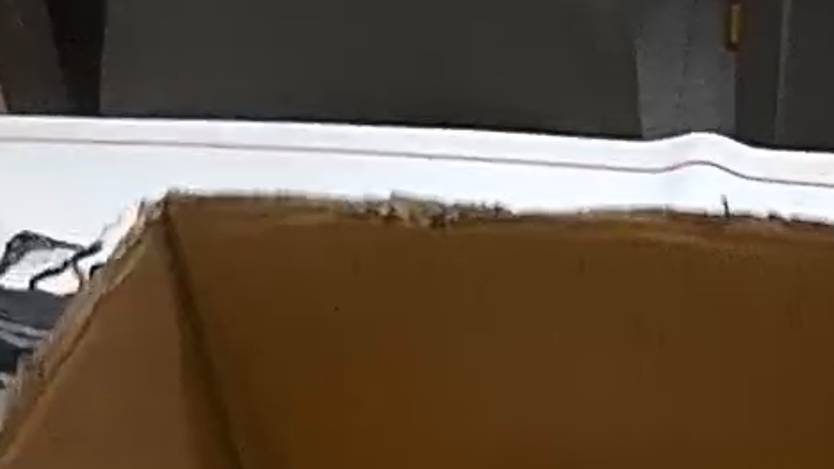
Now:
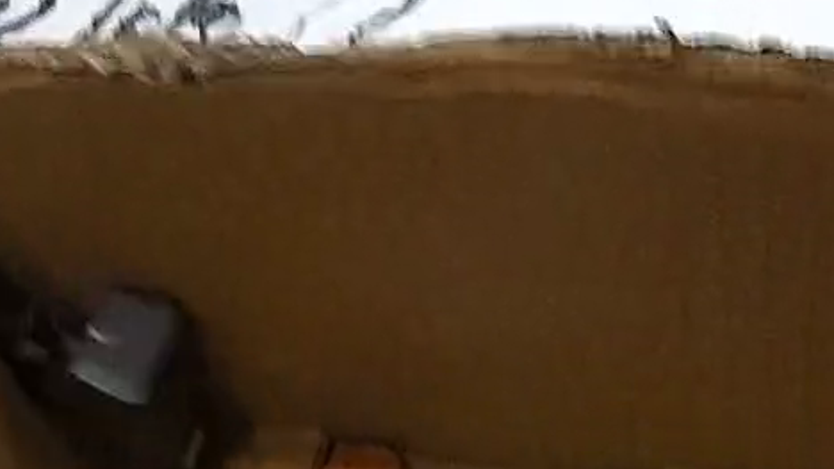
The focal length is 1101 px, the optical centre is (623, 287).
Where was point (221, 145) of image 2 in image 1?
[446, 272]
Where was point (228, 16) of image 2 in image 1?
hidden
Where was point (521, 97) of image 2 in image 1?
[641, 242]
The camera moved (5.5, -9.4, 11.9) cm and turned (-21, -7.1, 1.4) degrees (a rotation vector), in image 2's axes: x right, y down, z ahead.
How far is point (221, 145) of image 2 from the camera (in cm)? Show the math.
Match in image 1: (446, 272)
Lens distortion: too large to triangulate
Estimated depth ~ 18.1 cm
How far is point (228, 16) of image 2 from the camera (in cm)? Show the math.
Match in image 1: hidden, so can't triangulate
Estimated depth ~ 39.6 cm
